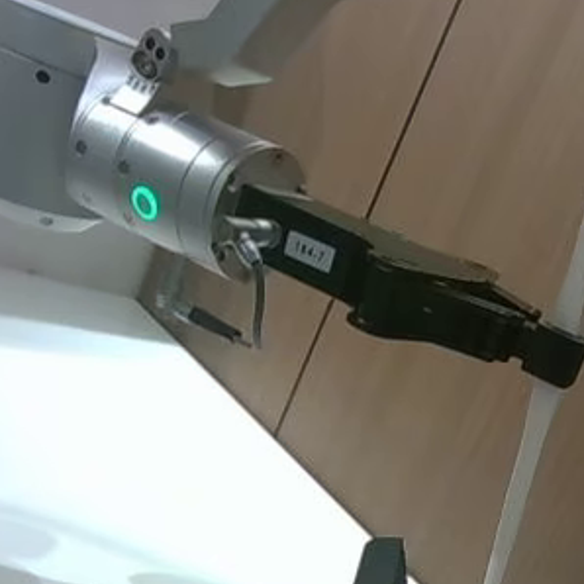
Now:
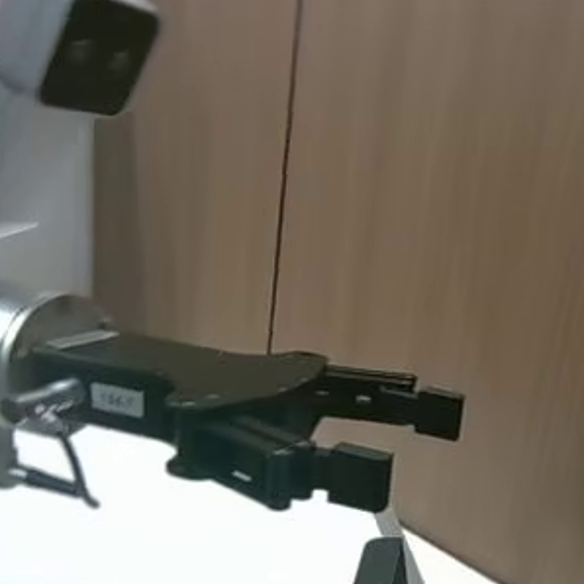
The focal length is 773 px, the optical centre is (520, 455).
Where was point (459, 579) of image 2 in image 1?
out of view
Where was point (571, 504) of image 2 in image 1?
[567, 573]
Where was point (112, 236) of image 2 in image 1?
hidden
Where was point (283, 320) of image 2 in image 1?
[335, 331]
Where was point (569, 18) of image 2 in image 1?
out of view
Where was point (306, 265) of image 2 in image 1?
hidden
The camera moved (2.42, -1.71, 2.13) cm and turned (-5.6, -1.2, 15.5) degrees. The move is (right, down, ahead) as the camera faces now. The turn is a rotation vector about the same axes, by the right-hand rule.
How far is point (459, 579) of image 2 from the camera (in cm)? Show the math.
Same point in image 1: out of view, so can't triangulate
Depth ~ 60.7 cm
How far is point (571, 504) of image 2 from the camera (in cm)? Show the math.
Same point in image 1: (567, 573)
Lens distortion: small
With the camera's turn undone = (567, 573) rotated by (5.6, 1.2, -15.5) degrees = (602, 479)
Parallax in x = 602 - 571 = 31 px
Pixels from centre = 602 - 520 = 82 px
Depth = (focal length * move right - pixels from centre * move ahead) / parallax = (773 * 2.42 - 82 * 2.13) / 31 = (1870.66 - 174.66) / 31 = 1696 / 31 = 54.7 cm
